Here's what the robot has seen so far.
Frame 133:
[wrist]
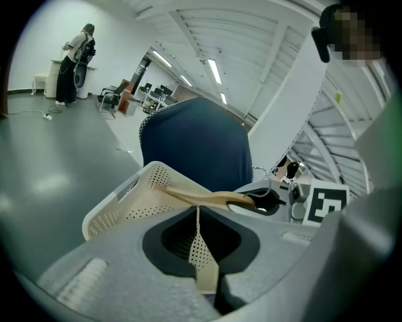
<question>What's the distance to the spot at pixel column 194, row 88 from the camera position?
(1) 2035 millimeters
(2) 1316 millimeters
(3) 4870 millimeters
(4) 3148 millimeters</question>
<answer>3</answer>
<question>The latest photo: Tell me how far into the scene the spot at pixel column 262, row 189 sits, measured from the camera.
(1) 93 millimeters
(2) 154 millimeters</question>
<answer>2</answer>
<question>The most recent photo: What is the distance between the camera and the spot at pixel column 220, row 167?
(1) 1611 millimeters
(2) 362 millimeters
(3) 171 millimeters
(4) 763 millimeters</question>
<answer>2</answer>
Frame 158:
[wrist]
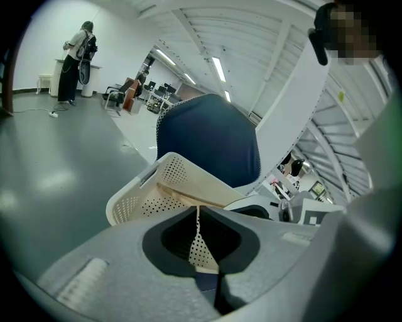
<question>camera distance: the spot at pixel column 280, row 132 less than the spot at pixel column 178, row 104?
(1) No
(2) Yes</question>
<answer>1</answer>
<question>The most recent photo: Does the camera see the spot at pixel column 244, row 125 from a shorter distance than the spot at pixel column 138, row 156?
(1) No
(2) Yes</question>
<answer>2</answer>
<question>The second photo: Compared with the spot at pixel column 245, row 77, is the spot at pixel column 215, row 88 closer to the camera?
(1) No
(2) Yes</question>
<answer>1</answer>
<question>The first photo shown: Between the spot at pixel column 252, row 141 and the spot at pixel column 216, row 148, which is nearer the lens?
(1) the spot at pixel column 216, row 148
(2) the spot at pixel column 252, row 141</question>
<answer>1</answer>
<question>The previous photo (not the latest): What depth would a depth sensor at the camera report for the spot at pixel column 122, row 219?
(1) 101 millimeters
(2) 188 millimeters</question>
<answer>2</answer>
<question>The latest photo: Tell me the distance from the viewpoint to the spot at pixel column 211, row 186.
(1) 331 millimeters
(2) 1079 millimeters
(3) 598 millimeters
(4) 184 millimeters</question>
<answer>1</answer>
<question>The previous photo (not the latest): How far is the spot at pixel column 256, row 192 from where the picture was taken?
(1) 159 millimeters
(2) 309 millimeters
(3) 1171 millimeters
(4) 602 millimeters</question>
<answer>1</answer>
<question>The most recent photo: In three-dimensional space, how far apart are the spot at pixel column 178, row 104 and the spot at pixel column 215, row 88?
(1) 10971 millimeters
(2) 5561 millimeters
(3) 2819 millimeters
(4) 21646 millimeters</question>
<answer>2</answer>
